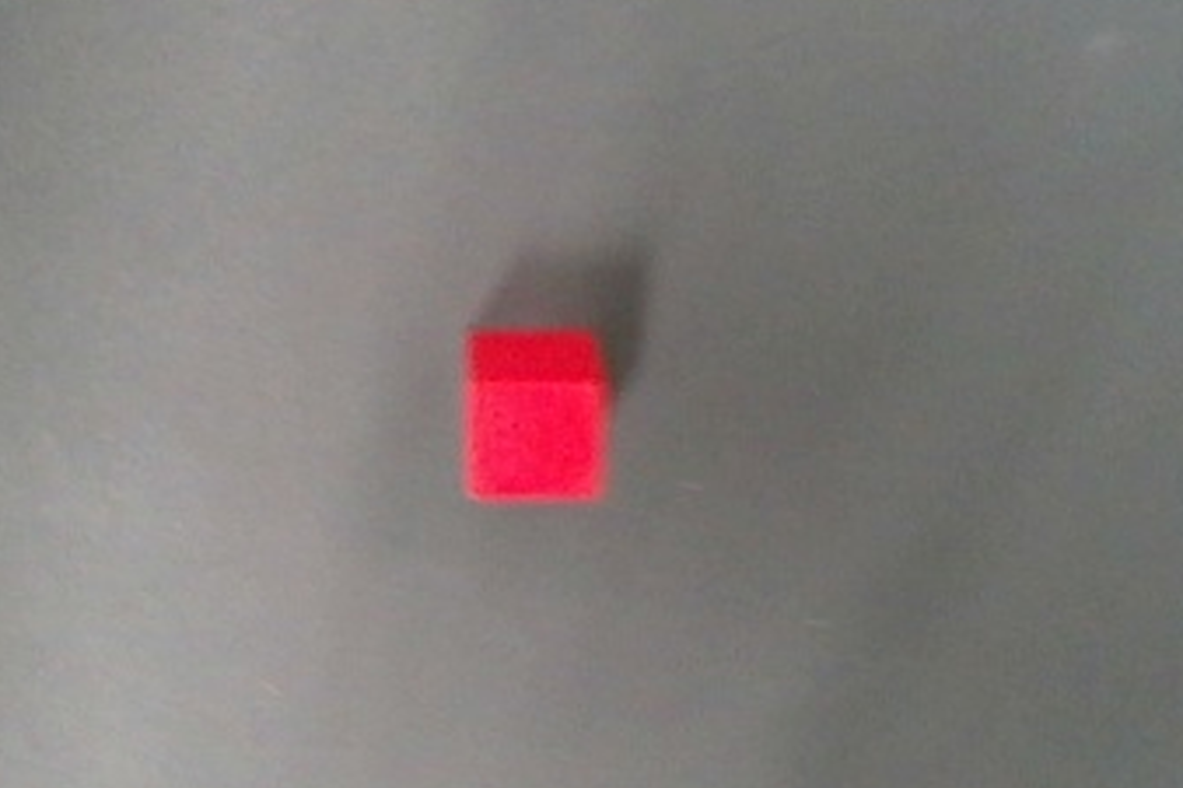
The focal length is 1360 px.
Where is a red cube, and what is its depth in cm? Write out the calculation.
Location: (537, 390)
Endpoints: (467, 415), (607, 415)
Size in pixels = 607 - 467 = 140 px
Physical size ≈ 3.5 cm
Distance = focal length × physical size / size in pixels = 1360 × 3.5 / 140 = 34.0 cm
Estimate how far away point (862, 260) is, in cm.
37.1
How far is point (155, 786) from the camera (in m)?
0.454
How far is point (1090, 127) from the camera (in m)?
0.354
